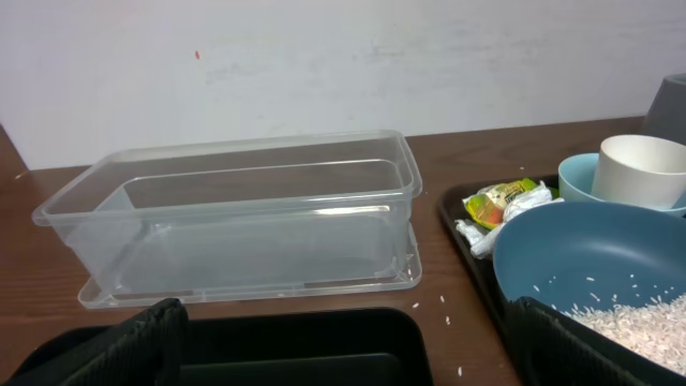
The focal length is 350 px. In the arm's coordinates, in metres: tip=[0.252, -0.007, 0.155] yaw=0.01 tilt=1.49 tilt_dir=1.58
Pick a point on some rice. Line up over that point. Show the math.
Rice: at (646, 328)
Spot straight below the gripper: below the picture
Gap right in the picture ≈ 0.216 m
Gap up in the picture ≈ 0.104 m
Picture right, in the arm's axes = (cos(yaw), sin(yaw)) = (cos(0.01), sin(0.01)) = (1.000, 0.010)
Picture up, in the arm's axes = (-sin(yaw), cos(yaw)) = (-0.010, 1.000)
Move = gap right * picture right + gap up * picture up = 0.216 * (1.000, 0.010) + 0.104 * (-0.010, 1.000) = (0.215, 0.106) m
New position = tip + move = (0.252, -0.007) + (0.215, 0.106) = (0.467, 0.099) m
Distance to move = sqrt(0.215^2 + 0.106^2) = 0.240 m
Lined up already (within 0.02 m)? 0.240 >= 0.02, so no
